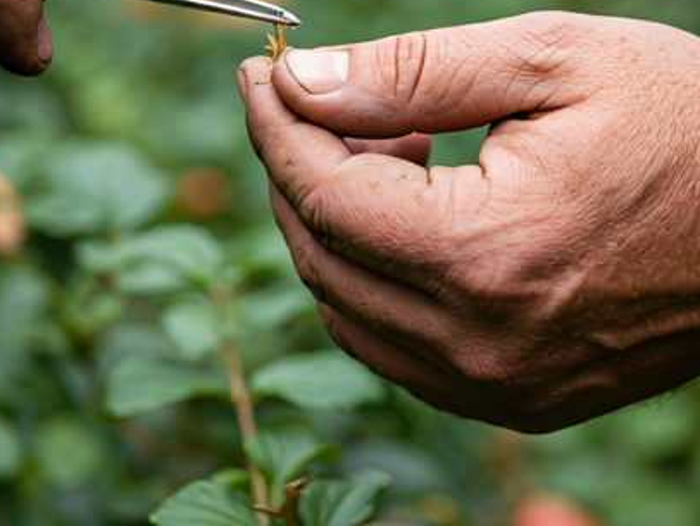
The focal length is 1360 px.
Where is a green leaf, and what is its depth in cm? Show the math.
Location: (157, 259)
Edge pixels: (80, 263), (221, 257)
Size in pixels = sqrt((221 - 80)^2 + (263 - 257)^2) = 141 px
True size: about 3.7 cm
Depth = focal length * true size / size in pixels = 1360 * 3.7 / 141 = 35.7 cm
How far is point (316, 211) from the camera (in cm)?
30.8
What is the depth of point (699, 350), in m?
0.33
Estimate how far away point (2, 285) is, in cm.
37.3
